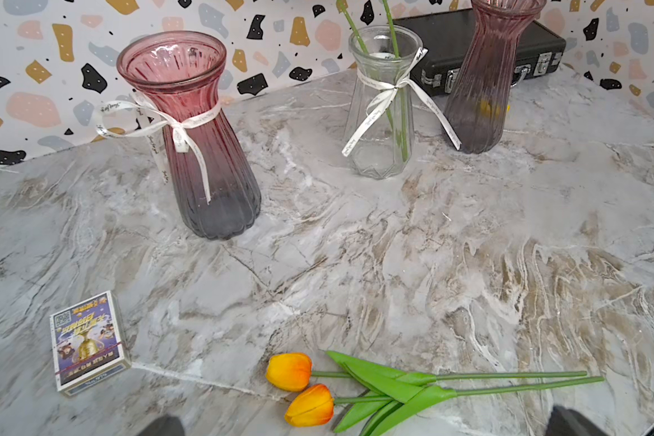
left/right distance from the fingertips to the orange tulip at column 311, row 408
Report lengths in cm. 5.0 cm to the left
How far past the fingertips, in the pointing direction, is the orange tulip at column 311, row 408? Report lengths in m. approx. 0.172 m
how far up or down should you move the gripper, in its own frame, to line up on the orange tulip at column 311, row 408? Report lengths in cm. 21.2 cm down
